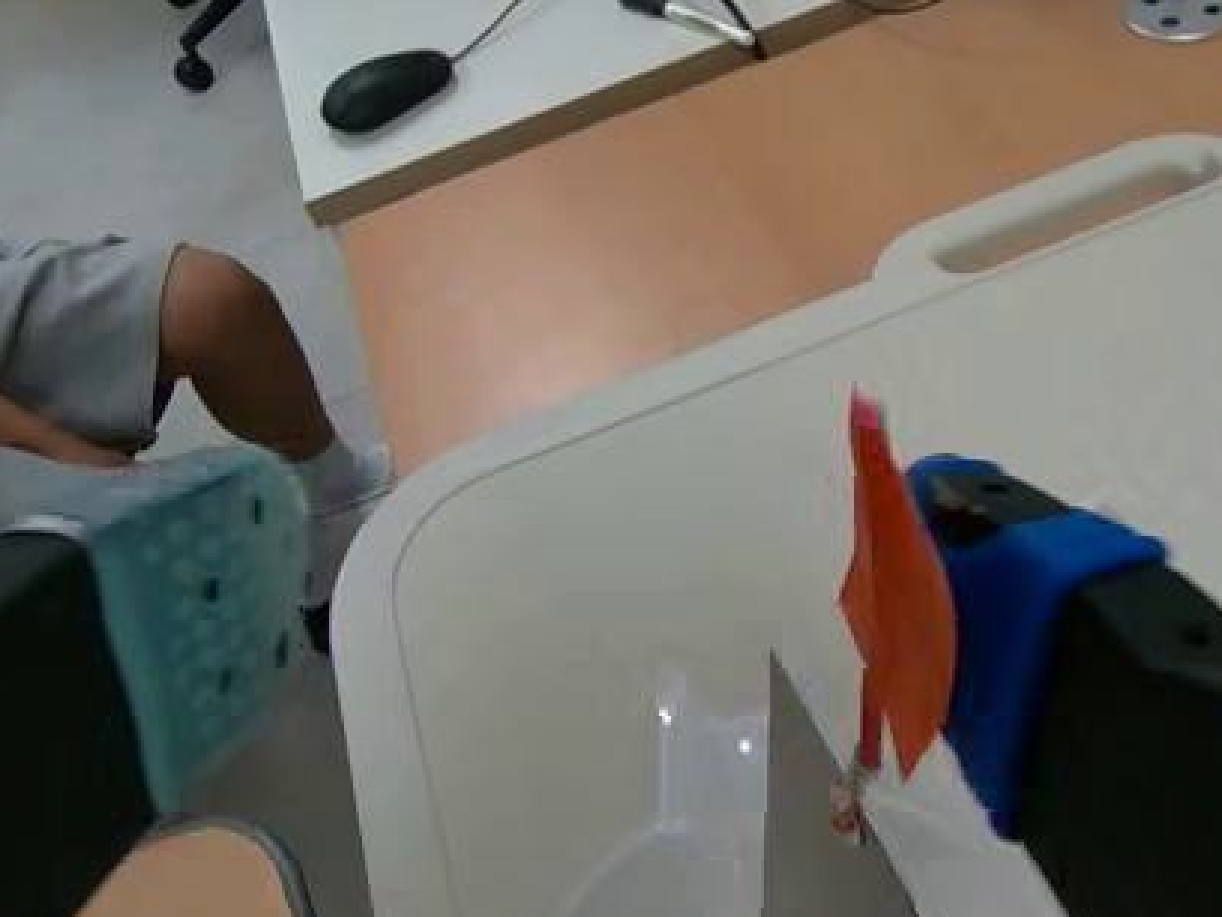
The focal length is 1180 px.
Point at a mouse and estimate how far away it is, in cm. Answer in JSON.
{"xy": [381, 88], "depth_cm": 86.9}
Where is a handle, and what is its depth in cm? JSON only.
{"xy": [1076, 199], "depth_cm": 40.3}
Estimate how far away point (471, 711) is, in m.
0.320
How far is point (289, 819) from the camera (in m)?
1.418
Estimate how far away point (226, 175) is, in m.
2.143
